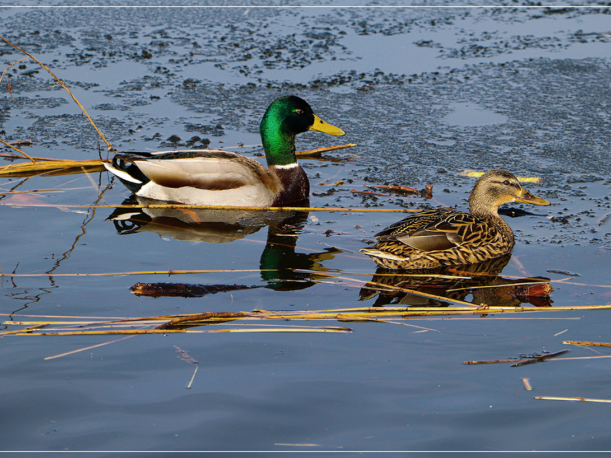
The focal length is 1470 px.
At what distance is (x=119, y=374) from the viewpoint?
6.24 m

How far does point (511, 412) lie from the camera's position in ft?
19.0

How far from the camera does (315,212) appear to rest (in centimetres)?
1070

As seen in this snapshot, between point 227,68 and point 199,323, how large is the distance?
9.26 meters

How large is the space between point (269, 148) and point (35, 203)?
7.04ft

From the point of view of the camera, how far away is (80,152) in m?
12.3

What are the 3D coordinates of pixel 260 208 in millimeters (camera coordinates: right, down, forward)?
(-342, -158, 11075)

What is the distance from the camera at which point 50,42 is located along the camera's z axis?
17.0m

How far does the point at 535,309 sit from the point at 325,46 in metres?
10.0

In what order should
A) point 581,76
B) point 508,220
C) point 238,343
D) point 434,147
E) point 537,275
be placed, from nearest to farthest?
point 238,343, point 537,275, point 508,220, point 434,147, point 581,76

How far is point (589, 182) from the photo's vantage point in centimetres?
1120

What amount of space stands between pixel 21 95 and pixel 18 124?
4.81 feet

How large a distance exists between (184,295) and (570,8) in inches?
515

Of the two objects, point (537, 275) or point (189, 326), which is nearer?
point (189, 326)

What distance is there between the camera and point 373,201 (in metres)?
10.7

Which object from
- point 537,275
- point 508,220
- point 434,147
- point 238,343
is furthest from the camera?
point 434,147

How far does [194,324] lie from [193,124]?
21.1ft

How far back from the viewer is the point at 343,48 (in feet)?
56.2

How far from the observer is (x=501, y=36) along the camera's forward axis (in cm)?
1810

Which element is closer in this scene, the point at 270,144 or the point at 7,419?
the point at 7,419

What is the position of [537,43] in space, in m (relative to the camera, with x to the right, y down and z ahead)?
(2.78, -2.22, 17.51)

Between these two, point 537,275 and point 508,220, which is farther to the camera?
point 508,220

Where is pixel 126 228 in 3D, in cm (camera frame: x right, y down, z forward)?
(-120, 0, 988)
